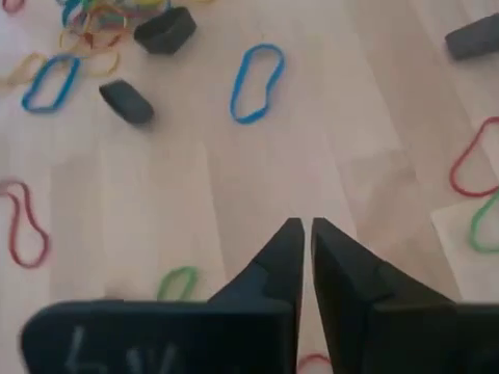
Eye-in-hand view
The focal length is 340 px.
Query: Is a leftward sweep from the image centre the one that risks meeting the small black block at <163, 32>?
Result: Yes
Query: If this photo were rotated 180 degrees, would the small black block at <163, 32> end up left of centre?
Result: No
